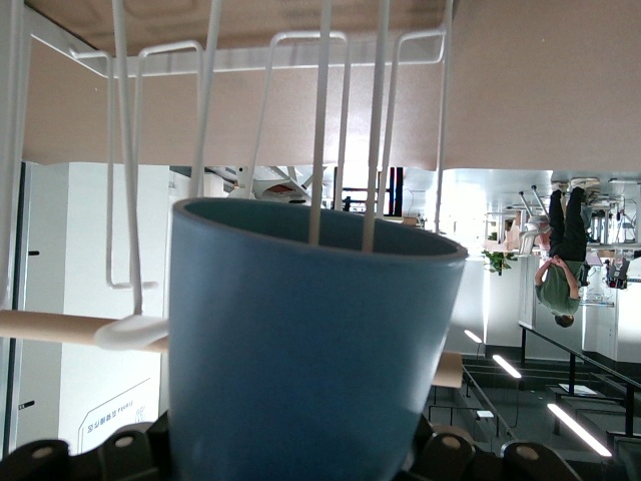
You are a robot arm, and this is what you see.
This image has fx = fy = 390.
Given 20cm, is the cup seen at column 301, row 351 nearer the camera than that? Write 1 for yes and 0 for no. 1
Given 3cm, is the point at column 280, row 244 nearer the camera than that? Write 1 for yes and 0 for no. 0
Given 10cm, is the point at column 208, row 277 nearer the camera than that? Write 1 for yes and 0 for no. 1
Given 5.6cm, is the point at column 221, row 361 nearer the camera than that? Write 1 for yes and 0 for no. 0
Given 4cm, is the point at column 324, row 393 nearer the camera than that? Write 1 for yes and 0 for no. 0
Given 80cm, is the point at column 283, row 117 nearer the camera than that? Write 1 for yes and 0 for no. 1
